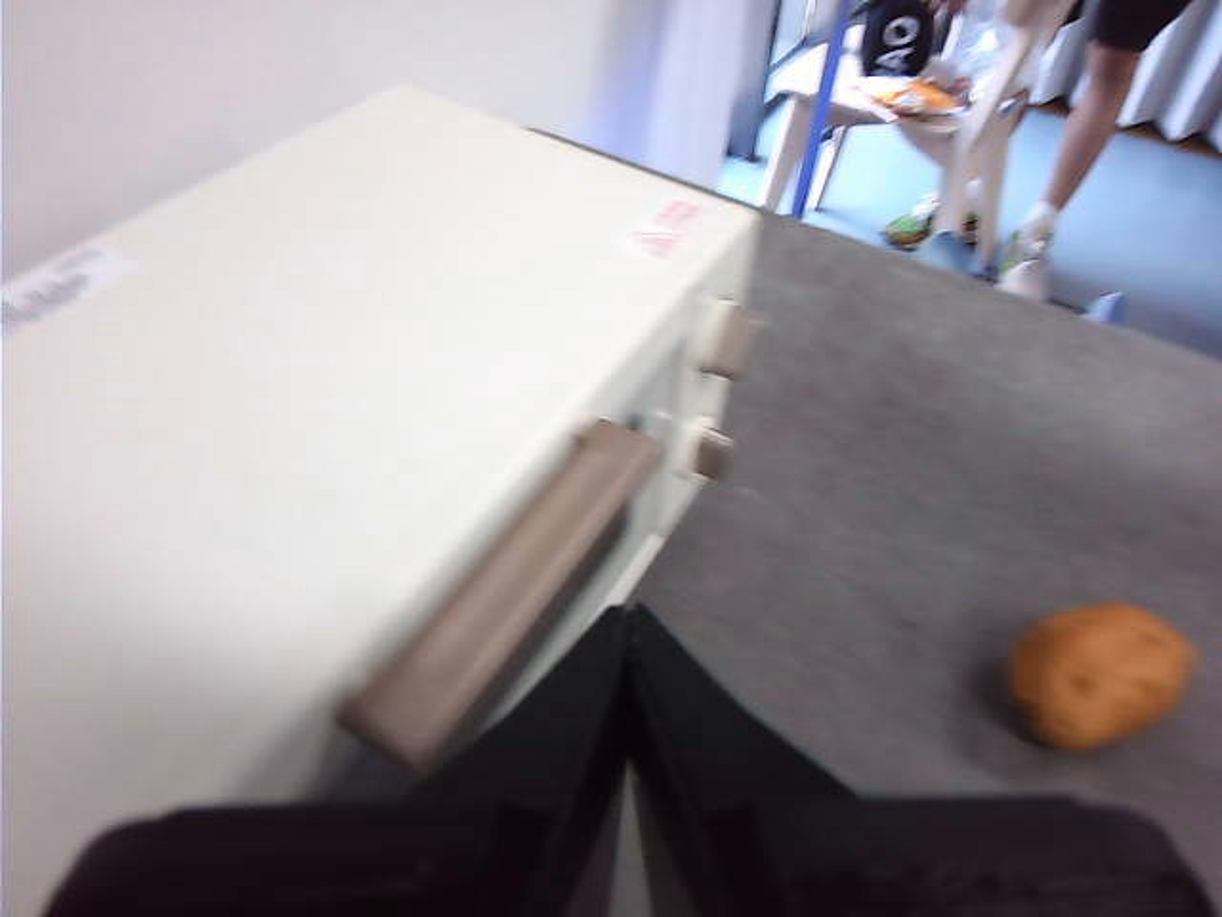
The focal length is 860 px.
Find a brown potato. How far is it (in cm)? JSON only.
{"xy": [1096, 669], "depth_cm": 41.1}
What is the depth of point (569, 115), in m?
1.009
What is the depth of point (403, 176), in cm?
38.1
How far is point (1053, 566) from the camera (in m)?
0.522
